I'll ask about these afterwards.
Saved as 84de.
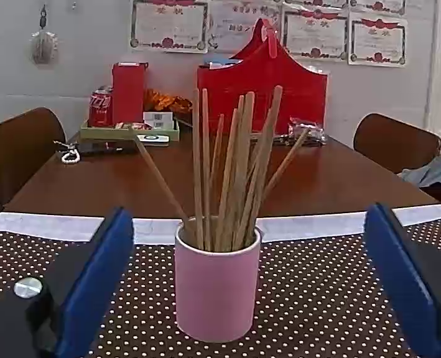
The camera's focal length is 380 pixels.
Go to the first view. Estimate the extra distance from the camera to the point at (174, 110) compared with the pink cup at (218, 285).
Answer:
0.95 m
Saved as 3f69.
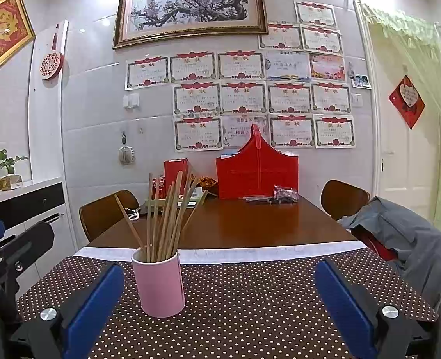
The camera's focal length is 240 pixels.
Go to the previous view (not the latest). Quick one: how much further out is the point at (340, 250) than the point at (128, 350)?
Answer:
0.21 m
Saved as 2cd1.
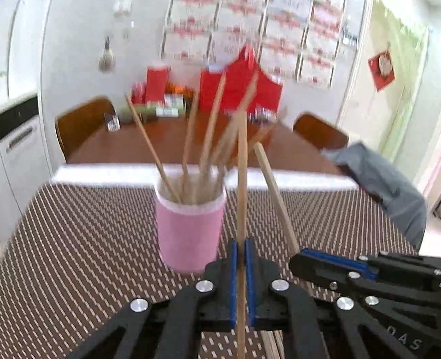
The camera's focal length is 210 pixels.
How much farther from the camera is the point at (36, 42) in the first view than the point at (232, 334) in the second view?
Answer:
0.93 m
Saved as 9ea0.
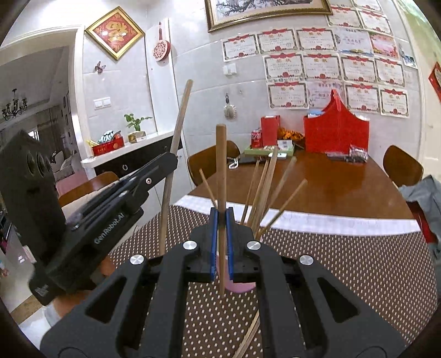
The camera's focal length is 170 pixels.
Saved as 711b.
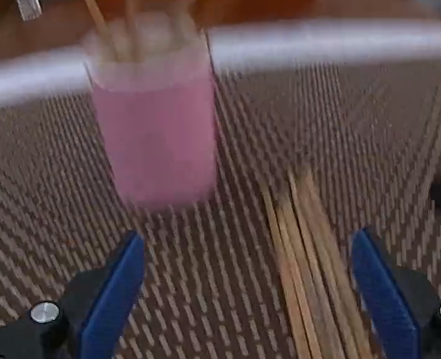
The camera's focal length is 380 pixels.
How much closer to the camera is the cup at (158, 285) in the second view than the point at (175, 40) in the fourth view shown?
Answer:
0.90 m
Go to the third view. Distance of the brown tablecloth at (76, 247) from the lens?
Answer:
0.27 m
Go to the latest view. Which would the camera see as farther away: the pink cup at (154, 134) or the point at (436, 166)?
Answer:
The point at (436, 166)
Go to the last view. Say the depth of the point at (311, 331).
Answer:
0.22 m
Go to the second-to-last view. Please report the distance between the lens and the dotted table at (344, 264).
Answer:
0.24 m
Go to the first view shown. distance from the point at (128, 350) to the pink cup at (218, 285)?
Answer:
0.12 m
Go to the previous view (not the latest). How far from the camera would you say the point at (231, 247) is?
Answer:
0.08 m
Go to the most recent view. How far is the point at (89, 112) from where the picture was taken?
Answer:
0.40 m
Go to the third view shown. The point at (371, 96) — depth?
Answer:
1.40 m
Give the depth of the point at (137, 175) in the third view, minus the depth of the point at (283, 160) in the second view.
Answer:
-0.75 m
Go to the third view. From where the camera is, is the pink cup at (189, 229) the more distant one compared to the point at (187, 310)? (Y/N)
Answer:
Y
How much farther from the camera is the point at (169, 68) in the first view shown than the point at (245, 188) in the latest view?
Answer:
1.04 m
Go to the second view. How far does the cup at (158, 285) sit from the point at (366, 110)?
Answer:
1.66 m
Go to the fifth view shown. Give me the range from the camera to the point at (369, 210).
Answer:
0.29 m
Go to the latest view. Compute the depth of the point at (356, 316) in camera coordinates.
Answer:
0.22 m
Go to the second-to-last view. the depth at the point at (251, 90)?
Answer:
1.16 m
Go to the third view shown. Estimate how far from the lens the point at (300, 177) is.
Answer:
0.55 m
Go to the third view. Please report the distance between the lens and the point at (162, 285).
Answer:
0.25 m
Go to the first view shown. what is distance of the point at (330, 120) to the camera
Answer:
1.52 m
